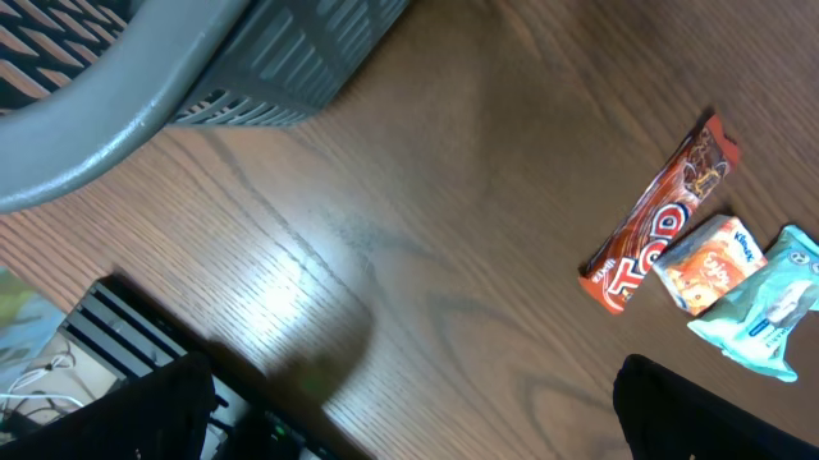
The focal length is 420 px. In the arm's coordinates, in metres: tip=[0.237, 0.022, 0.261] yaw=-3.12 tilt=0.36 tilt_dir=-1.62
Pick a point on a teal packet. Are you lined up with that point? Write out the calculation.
Teal packet: at (751, 318)
Spot straight below the gripper: (403, 238)
Offset right in the image: about 0.285 m
Offset up in the image: about -0.057 m
Image right, in the arm's axes = (cos(yaw), sin(yaw)) = (cos(-3.12), sin(-3.12)) = (-1.000, -0.022)
Image up, in the arm's axes = (-sin(yaw), cos(yaw)) = (0.022, -1.000)
Move = offset right * image right + offset up * image up = 0.285 * (-1.000, -0.022) + (-0.057) * (0.022, -1.000) = (-0.286, 0.051) m
Goal = tip + move = (0.237, 0.022) + (-0.286, 0.051) = (-0.049, 0.073) m
Length of the move = sqrt((-0.286)^2 + 0.051^2) = 0.291 m
Lined up (within 0.02 m)? 0.291 >= 0.02, so no
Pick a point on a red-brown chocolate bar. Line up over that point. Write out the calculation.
Red-brown chocolate bar: at (704, 160)
Spot straight below the gripper: (403, 238)
Offset right in the image: about 0.245 m
Offset up in the image: about 0.071 m
Image right, in the arm's axes = (cos(yaw), sin(yaw)) = (cos(-3.12), sin(-3.12)) = (-1.000, -0.022)
Image up, in the arm's axes = (-sin(yaw), cos(yaw)) = (0.022, -1.000)
Move = offset right * image right + offset up * image up = 0.245 * (-1.000, -0.022) + 0.071 * (0.022, -1.000) = (-0.243, -0.076) m
Goal = tip + move = (0.237, 0.022) + (-0.243, -0.076) = (-0.006, -0.054) m
Length of the move = sqrt((-0.243)^2 + (-0.076)^2) = 0.255 m
Lined up before moving (within 0.02 m)? 0.255 >= 0.02, so no
